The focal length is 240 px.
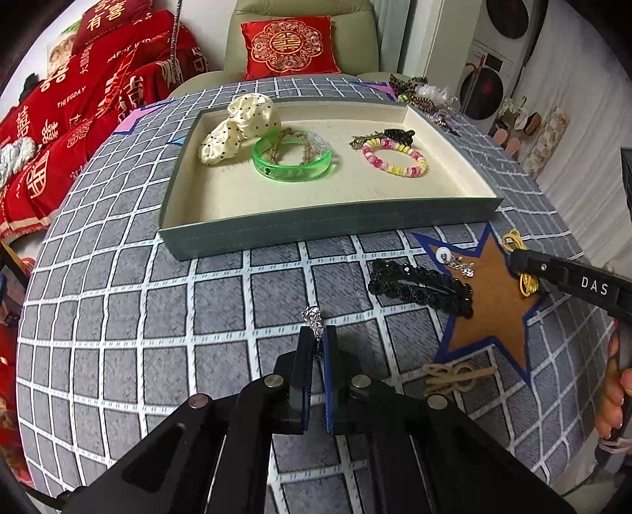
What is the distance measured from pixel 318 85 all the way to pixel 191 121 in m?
0.260

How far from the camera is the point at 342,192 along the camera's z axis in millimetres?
201

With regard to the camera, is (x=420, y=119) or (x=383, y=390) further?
(x=420, y=119)

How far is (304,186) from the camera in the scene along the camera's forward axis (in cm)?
20.1

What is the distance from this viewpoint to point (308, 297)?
0.492 feet

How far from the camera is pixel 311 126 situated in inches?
10.49

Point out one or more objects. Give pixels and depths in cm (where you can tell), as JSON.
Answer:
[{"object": "small silver charm", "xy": [458, 263], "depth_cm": 17.0}, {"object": "black beaded hair clip", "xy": [419, 285], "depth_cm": 15.8}, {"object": "cream dotted scrunchie", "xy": [237, 127], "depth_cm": 19.1}, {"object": "green bangle", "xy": [292, 164]}, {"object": "beige hair tie", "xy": [454, 376]}, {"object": "grey tray", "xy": [316, 231], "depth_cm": 16.5}]

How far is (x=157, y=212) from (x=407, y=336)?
227 millimetres

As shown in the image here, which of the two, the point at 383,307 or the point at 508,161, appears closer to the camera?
the point at 383,307

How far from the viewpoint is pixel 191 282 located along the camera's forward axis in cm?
14.8

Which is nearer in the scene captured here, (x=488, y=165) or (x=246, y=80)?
(x=488, y=165)

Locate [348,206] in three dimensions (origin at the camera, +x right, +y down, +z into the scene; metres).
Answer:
(0.019, -0.040, 0.149)

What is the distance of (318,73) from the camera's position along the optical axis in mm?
776

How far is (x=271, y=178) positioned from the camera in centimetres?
20.2

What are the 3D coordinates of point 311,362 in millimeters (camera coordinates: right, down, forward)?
(-3, 36, 92)

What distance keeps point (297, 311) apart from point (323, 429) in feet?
0.233

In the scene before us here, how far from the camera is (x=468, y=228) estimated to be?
19.7cm

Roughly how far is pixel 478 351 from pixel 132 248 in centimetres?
27.8
